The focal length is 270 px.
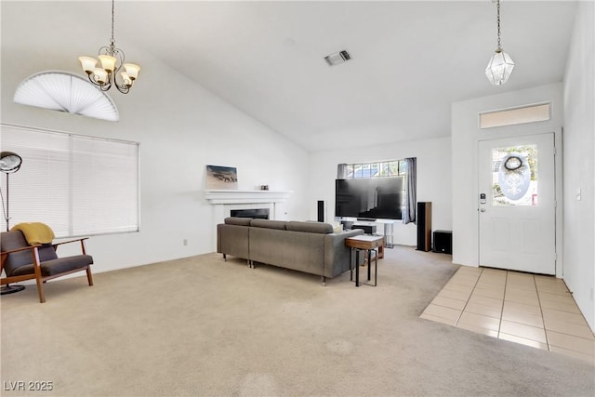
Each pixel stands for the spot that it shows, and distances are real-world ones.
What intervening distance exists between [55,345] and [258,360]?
1631 mm

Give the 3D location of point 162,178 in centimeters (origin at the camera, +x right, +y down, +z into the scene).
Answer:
(-249, -38, 499)

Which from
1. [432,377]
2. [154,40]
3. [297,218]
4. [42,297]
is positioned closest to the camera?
[432,377]

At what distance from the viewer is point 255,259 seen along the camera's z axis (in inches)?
171

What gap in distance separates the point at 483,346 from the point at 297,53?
4.20 meters

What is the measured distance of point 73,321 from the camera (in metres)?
2.53

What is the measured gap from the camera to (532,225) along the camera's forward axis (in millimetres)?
3980

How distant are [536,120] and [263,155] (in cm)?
527

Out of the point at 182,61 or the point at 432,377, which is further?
the point at 182,61

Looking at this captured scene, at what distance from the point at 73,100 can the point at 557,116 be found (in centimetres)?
703

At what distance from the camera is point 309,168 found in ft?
27.5

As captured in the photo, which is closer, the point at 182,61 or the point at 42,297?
the point at 42,297

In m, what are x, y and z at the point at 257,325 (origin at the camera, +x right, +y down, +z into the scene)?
(-0.36, 1.14, 2.42)

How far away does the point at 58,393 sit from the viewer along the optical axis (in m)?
1.59

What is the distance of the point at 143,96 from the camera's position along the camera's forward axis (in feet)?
15.5

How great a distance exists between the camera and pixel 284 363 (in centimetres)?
186

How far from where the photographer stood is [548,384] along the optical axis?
1.65m

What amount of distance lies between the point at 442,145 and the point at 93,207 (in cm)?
683

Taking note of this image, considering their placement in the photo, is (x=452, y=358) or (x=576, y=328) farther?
(x=576, y=328)

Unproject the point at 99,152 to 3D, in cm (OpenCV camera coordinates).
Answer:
(-317, -73, 432)

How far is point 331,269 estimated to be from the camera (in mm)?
3408

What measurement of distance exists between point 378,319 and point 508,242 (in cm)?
300

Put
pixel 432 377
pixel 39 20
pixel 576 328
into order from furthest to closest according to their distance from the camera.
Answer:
pixel 39 20, pixel 576 328, pixel 432 377
